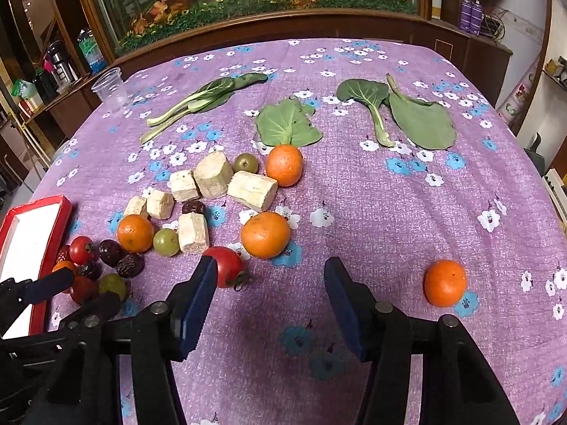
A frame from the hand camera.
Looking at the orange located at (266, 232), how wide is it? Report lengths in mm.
35 mm
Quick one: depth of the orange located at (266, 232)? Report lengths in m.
0.164 m
